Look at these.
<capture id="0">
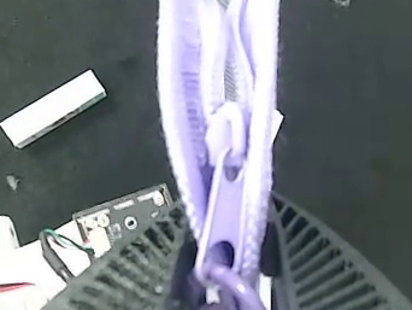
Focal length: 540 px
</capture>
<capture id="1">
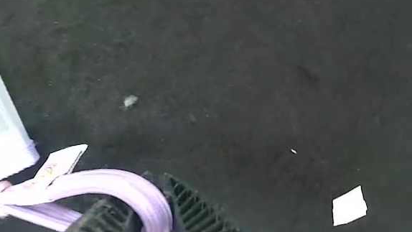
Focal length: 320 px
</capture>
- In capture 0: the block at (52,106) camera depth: 31.8 centimeters.
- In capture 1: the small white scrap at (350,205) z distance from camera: 22.0 centimeters.
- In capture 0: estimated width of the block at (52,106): 2.0 centimeters.
